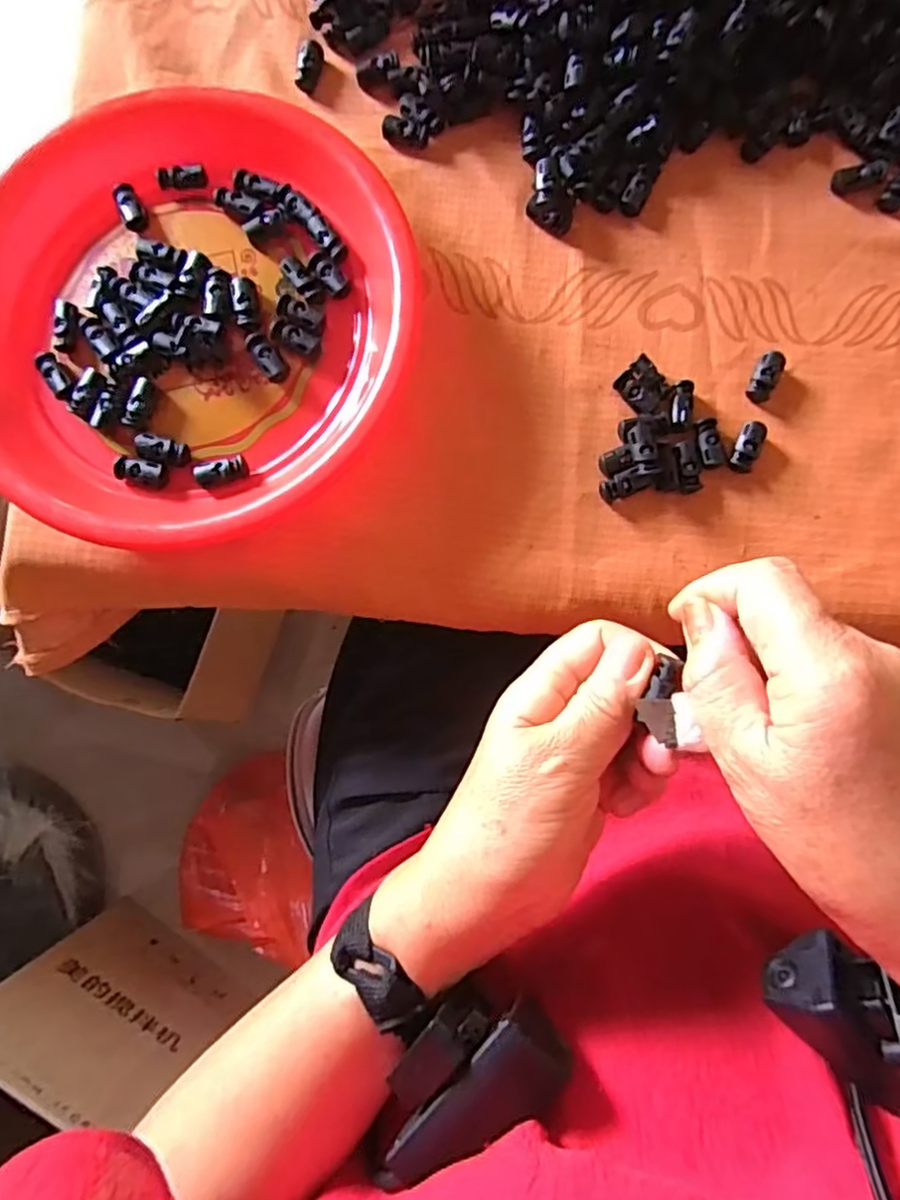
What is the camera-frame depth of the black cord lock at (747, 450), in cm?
35.3
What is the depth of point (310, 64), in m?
0.391
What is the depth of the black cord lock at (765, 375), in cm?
35.7
